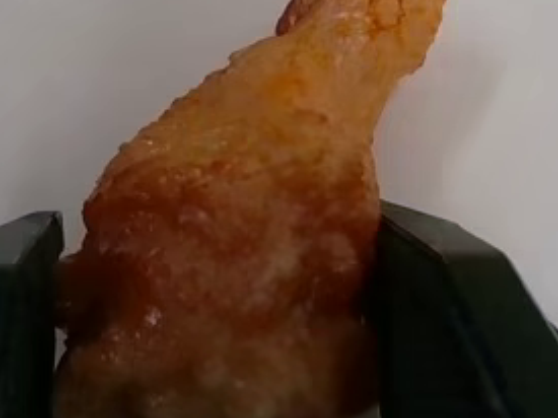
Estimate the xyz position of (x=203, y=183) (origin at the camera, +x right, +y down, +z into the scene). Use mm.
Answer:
(-8, -3, 79)

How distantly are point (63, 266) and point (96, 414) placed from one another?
0.016 metres

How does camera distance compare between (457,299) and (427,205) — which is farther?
(427,205)

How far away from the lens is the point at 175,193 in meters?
0.079

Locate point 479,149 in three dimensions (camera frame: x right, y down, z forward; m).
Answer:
(0.028, -0.008, 0.115)

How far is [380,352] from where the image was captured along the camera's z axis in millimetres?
89

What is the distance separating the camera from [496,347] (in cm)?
6.9

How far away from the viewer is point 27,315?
2.97 inches

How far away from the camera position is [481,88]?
0.118 metres

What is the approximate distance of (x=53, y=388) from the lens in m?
0.083

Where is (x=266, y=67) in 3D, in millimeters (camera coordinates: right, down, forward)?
(-1, -16, 91)

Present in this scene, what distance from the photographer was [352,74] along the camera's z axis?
3.70 inches

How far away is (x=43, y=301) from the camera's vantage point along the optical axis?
82 millimetres

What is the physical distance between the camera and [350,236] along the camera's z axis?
8.7 cm

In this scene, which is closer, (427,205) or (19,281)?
(19,281)

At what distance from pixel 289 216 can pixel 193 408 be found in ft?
0.070

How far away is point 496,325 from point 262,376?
23mm
